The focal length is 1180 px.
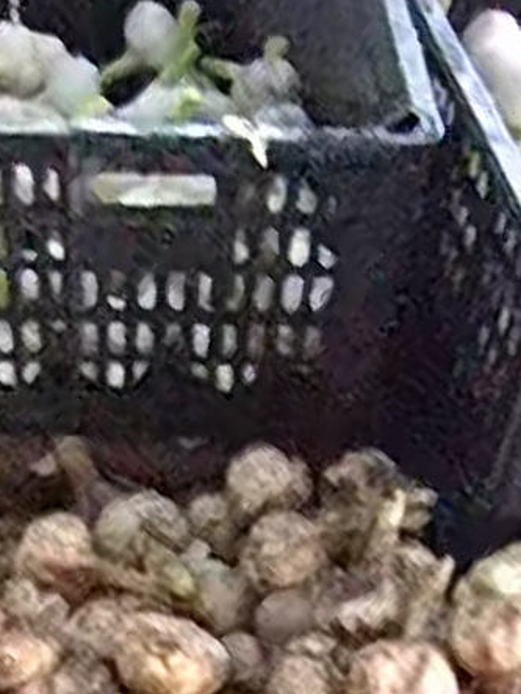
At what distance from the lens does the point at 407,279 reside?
0.698 m

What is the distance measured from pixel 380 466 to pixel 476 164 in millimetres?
201

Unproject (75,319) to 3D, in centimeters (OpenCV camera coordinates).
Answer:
(-11.1, -1.6, 70.8)

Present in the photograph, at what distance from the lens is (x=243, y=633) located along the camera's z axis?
0.681 meters

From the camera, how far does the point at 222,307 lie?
71.1 centimetres

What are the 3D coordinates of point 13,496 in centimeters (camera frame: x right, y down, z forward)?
(-16.6, 10.0, 77.7)

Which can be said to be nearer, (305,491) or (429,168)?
(429,168)

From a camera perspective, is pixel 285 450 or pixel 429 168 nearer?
pixel 429 168

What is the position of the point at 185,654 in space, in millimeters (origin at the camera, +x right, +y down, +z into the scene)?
(-41, 169, 635)

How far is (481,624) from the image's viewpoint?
591 mm

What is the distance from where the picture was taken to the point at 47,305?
70.1 centimetres

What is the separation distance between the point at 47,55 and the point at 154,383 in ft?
1.099

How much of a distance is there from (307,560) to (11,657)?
18.0 centimetres

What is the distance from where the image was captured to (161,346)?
0.726 m

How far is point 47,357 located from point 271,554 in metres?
0.183

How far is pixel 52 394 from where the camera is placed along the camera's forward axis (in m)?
0.739

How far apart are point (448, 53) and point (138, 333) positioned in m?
0.237

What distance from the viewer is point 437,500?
0.674m

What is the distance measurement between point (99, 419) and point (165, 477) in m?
0.061

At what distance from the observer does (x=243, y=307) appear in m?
0.712

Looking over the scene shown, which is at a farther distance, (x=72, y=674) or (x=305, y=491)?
(x=305, y=491)
